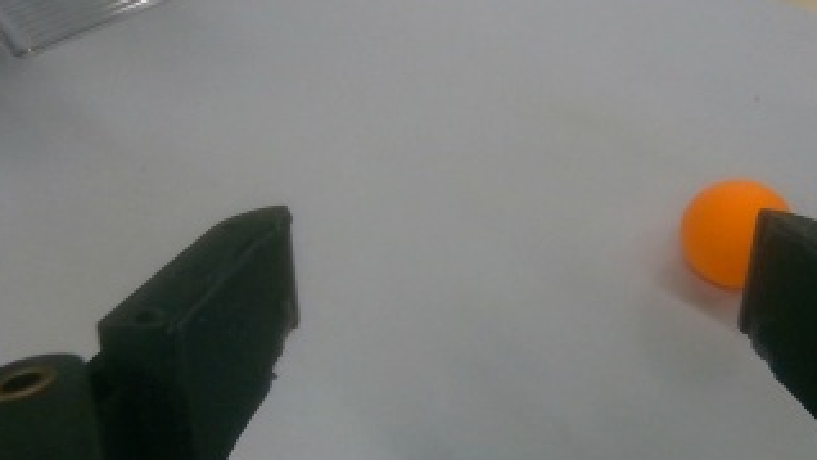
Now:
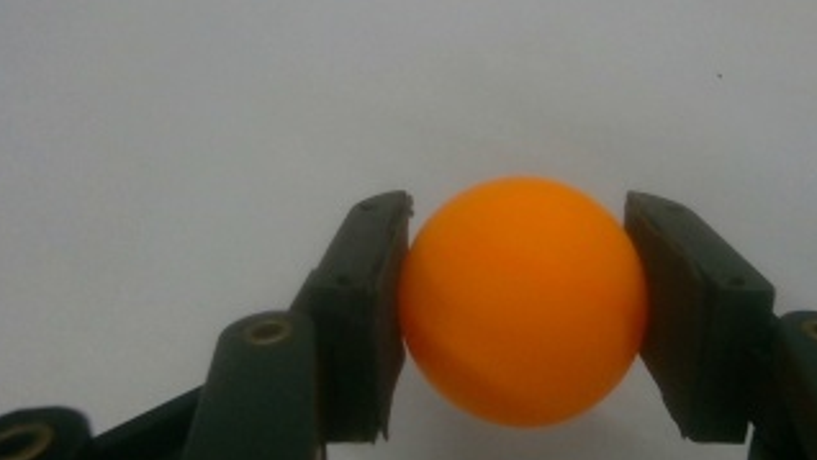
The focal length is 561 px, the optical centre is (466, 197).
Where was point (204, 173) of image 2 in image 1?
[434, 131]
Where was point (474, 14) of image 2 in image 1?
[593, 58]
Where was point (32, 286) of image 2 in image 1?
[343, 178]
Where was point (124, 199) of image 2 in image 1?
[389, 140]
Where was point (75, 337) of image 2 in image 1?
[372, 204]
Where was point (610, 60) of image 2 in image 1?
[683, 86]
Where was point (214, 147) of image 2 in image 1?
[438, 118]
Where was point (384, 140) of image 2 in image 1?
[542, 120]
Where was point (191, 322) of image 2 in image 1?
[437, 201]
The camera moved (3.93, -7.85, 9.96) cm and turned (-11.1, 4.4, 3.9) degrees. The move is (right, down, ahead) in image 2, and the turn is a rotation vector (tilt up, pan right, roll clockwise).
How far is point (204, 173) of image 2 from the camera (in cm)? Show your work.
In image 1: (434, 131)
Lens distortion: small
With the camera's turn undone = (434, 131) rotated by (11.1, -4.4, -3.9) degrees = (380, 20)
Parallax in x = 380 − 204 = 176 px
Pixels from centre = 380 − 466 = -86 px
Depth = (focal length × move right − pixels from centre × move ahead) / parallax = (561 × 3.93 − (-86) × 9.96) / 176 = (2204.73 − (-856.56)) / 176 = 3061.29 / 176 = 17.4 cm
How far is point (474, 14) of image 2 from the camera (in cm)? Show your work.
In image 1: (593, 58)
Lens distortion: small
With the camera's turn undone = (593, 58) rotated by (11.1, -4.4, -3.9) degrees = (542, -69)
Parallax in y = -69 − 14 = -83 px
Pixels from centre = -69 − 197 = -266 px
Depth = (focal length × move down − pixels from centre × move ahead) / parallax = (561 × (-7.85) − (-266) × 9.96) / (-83) = (-4403.85 − (-2649.36)) / (-83) = -1754.49 / (-83) = 21.1 cm
